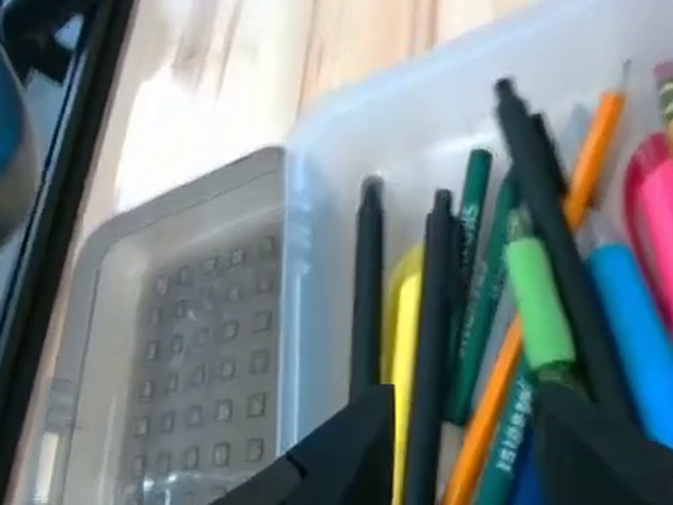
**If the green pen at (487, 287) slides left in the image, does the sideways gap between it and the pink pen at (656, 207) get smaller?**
no

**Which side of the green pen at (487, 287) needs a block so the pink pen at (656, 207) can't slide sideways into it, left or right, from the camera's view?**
right

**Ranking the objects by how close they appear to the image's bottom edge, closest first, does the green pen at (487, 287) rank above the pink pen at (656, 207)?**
yes

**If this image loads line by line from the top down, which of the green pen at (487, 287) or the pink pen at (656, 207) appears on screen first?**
the pink pen

